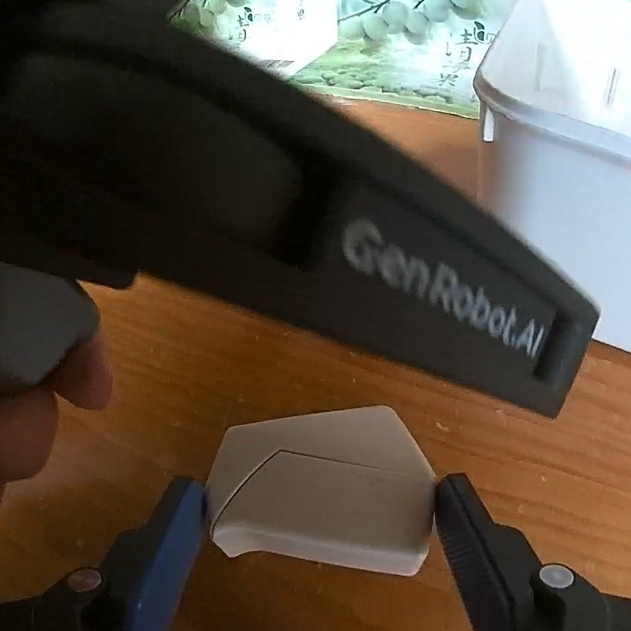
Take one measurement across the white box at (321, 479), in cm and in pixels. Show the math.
Real size ≈ 3.9 cm
Edges: (313, 561), (329, 411)
Apparent size = √((329 − 313)² + (561 − 411)²) = 151 px
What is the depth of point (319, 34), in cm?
35.0
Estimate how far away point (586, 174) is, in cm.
10.5
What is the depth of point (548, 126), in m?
0.10
